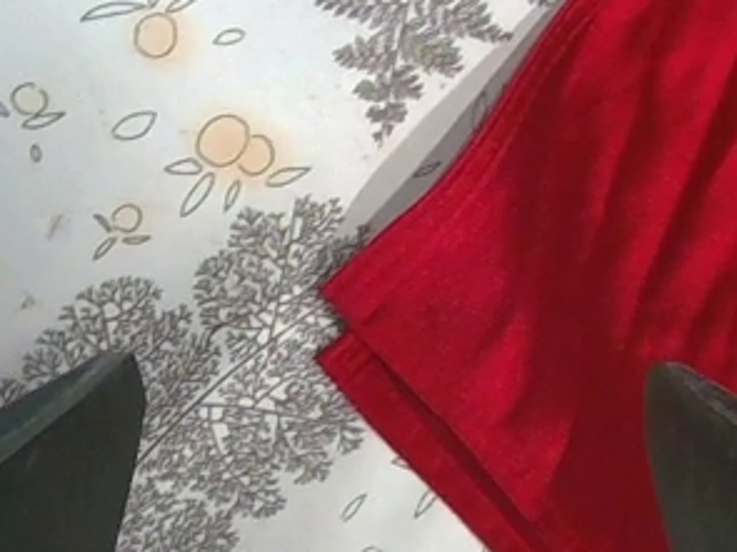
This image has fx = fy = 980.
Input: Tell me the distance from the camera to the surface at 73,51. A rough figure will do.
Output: about 182 mm
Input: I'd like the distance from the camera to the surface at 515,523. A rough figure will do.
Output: about 245 mm
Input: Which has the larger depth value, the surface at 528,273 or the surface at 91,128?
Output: the surface at 528,273
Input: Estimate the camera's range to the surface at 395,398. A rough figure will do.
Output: about 223 mm
